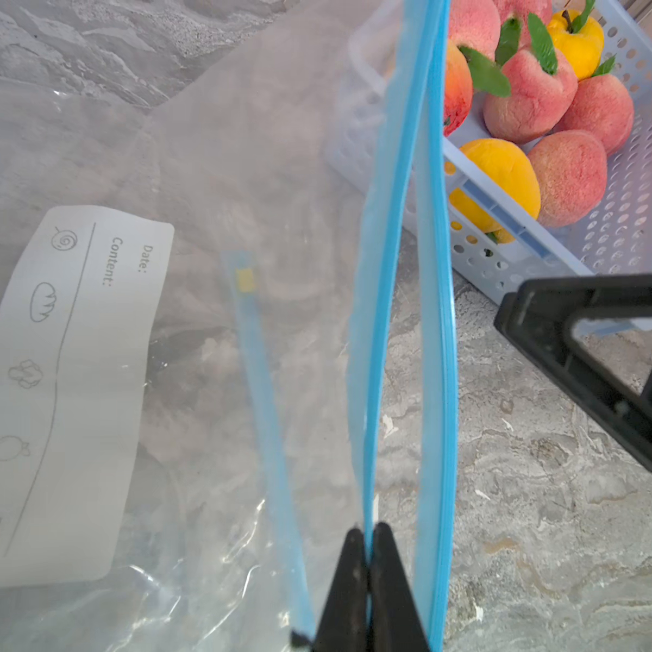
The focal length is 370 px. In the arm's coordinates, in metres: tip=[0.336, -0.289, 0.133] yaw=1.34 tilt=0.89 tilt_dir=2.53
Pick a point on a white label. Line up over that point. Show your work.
White label: pixel (21, 521)
Spot straight below the gripper: (278, 504)
Gap right in the picture: about -0.108 m
Gap up in the picture: about -0.003 m
Picture right, in the arm's axes = (cos(yaw), sin(yaw)) = (cos(1.34), sin(1.34)) = (0.229, 0.973)
Picture up, in the arm's axes = (-sin(yaw), cos(yaw)) = (-0.973, 0.229)
Move = gap right * picture right + gap up * picture up = -0.108 * (0.229, 0.973) + (-0.003) * (-0.973, 0.229) = (-0.022, -0.106) m
Goal = tip + move = (0.336, -0.289) + (-0.022, -0.106) = (0.314, -0.395) m
Distance to move = sqrt((-0.022)^2 + (-0.106)^2) = 0.108 m
Lined up before moving (within 0.02 m)? 0.108 >= 0.02, so no
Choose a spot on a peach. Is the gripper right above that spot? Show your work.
Peach: pixel (568, 157)
Spot straight below the gripper: (278, 504)
Gap right in the picture: about 0.192 m
Gap up in the picture: about 0.231 m
Picture right, in the arm's axes = (cos(yaw), sin(yaw)) = (cos(1.34), sin(1.34)) = (0.229, 0.973)
Picture up, in the arm's axes = (-sin(yaw), cos(yaw)) = (-0.973, 0.229)
Move = gap right * picture right + gap up * picture up = 0.192 * (0.229, 0.973) + 0.231 * (-0.973, 0.229) = (-0.181, 0.240) m
Goal = tip + move = (0.336, -0.289) + (-0.181, 0.240) = (0.155, -0.049) m
Distance to move = sqrt((-0.181)^2 + 0.240^2) = 0.301 m
Lined up (within 0.02 m)? 0.301 >= 0.02, so no
